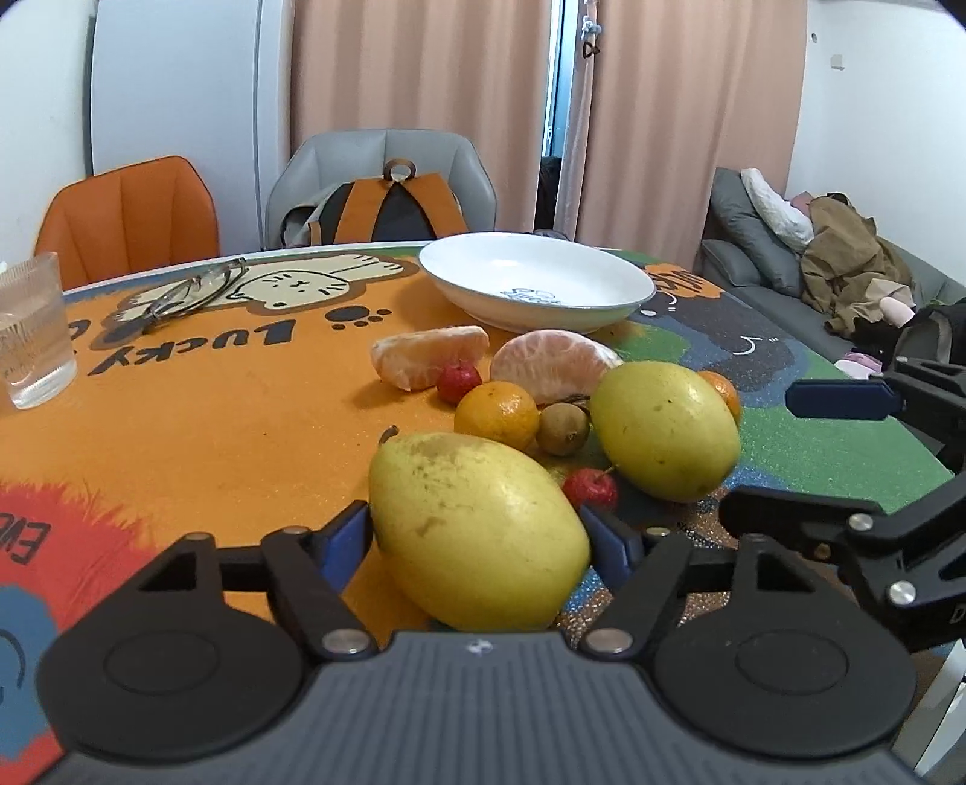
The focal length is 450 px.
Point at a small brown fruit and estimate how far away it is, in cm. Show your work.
Location: (563, 427)
Opposite edges: (562, 403), (562, 457)
Size in pixels = 457 - 403 = 54 px
Real size ≈ 2.6 cm
Depth = focal length * real size / size in pixels = 450 * 2.6 / 54 = 21.7 cm
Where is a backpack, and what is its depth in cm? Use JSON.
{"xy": [393, 209], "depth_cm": 75.2}
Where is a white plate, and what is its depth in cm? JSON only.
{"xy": [628, 275], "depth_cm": 38.2}
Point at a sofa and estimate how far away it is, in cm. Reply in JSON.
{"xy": [788, 316], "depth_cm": 145.1}
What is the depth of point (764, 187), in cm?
166.1
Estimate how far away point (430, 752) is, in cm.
3.9
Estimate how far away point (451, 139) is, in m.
0.822
